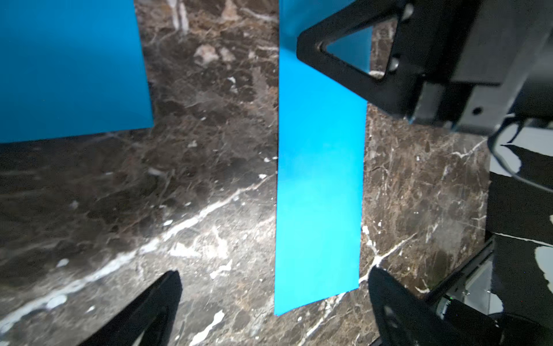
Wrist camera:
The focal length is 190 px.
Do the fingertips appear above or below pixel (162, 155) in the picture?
Below.
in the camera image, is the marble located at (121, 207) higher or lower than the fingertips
Higher.
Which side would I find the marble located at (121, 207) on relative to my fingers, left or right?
left
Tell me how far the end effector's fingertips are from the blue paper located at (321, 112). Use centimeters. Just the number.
14.7
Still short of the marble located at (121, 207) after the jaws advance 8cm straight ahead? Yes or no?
No.
